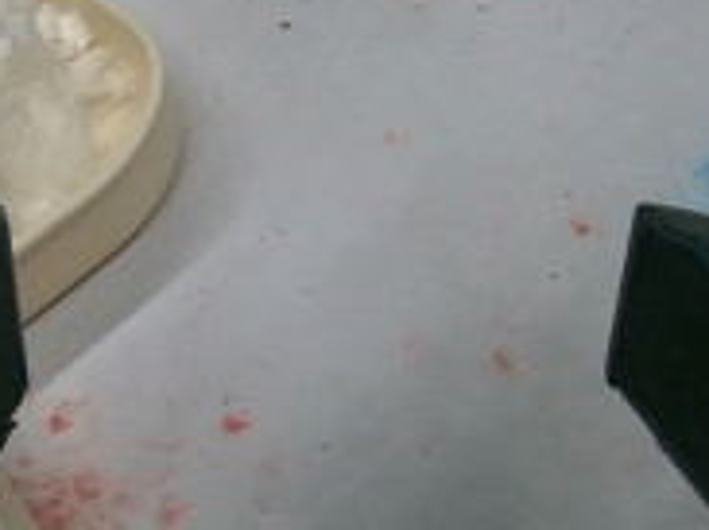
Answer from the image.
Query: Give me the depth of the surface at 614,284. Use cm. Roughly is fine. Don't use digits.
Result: Fourteen centimetres
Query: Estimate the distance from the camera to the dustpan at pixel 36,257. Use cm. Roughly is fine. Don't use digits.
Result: Fifteen centimetres
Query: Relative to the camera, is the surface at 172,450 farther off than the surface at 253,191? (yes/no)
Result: No
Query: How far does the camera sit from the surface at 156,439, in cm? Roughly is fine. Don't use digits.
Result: Fourteen centimetres
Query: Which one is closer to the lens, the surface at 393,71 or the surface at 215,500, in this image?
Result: The surface at 215,500
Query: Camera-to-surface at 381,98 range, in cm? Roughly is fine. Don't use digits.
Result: Eighteen centimetres
